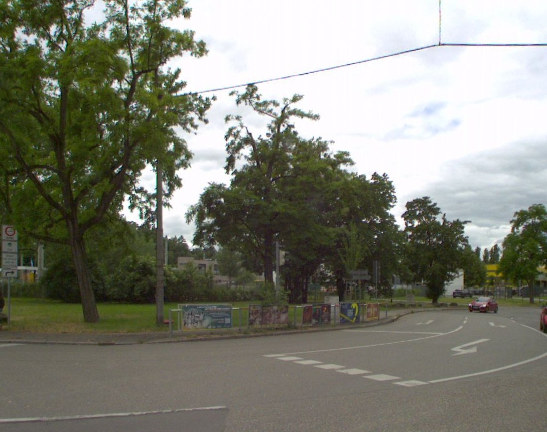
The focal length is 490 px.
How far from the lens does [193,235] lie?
986 inches

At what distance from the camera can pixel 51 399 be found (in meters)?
6.51

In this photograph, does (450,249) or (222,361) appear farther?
(450,249)

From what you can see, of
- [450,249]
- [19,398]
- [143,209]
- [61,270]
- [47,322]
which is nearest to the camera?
[19,398]

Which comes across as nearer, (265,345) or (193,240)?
(265,345)

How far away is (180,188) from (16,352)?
400 inches

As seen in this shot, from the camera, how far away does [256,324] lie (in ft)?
58.8

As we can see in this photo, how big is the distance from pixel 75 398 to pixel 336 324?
51.7 ft

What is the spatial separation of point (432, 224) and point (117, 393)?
5137 centimetres

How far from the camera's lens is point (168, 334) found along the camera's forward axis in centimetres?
1689

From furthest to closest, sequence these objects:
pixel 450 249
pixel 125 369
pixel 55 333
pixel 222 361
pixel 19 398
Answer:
pixel 450 249
pixel 55 333
pixel 222 361
pixel 125 369
pixel 19 398

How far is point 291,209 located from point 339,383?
52.3ft

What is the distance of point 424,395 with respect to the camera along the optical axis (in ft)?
21.7

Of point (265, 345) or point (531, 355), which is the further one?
point (265, 345)

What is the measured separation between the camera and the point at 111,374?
27.8 ft

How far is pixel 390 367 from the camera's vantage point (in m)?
9.23

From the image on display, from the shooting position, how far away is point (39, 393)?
22.7 feet

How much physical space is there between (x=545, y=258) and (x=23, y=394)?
68723mm

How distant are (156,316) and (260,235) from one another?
21.8ft

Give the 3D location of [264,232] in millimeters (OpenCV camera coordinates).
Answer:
(-495, 883, 24908)

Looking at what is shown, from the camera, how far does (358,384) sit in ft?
24.9

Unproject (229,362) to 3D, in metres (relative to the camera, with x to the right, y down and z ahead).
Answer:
(-0.93, 3.07, 9.97)

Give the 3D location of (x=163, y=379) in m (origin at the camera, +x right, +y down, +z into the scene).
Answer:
(-1.87, 2.73, 7.91)
